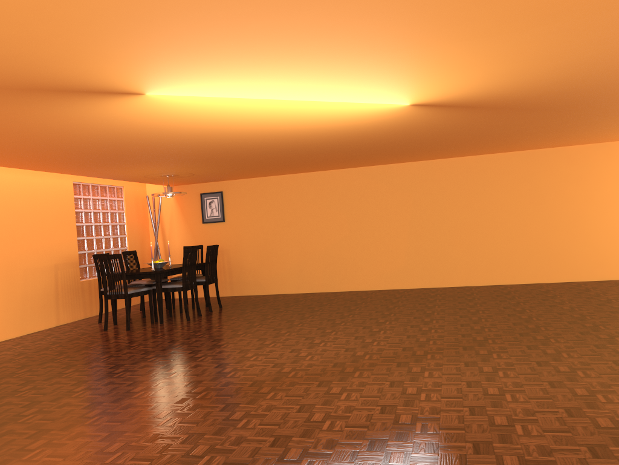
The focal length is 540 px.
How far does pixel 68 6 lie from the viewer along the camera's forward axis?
70.6 inches

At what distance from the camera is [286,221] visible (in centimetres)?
773

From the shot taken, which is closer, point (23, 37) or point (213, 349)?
point (23, 37)

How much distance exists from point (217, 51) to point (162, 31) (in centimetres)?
32

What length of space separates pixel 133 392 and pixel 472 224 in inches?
201

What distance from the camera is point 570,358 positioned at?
10.9ft

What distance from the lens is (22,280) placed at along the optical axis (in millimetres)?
5789

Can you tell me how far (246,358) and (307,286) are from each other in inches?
149

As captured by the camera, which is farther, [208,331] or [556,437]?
[208,331]

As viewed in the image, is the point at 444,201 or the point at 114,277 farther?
the point at 444,201

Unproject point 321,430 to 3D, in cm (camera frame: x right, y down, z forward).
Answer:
(6, 90, 243)

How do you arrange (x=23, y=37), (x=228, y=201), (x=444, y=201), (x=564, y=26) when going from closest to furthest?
(x=23, y=37), (x=564, y=26), (x=444, y=201), (x=228, y=201)

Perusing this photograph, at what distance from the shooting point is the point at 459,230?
7.13 meters

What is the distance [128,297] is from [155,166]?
1.44 metres

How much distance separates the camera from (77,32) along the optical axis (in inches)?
79.7

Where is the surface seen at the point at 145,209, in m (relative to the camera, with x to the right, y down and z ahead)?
(-2.51, -0.36, 8.24)

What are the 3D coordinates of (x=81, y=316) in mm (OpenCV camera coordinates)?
(-2833, 1047, 6656)

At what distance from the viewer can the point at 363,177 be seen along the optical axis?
7.44 meters

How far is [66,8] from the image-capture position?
1.81 m

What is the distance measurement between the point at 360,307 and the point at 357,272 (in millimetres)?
1573

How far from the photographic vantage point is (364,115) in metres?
3.93

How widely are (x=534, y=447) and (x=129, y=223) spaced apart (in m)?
6.76

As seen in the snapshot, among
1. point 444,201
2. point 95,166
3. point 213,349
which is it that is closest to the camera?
point 213,349
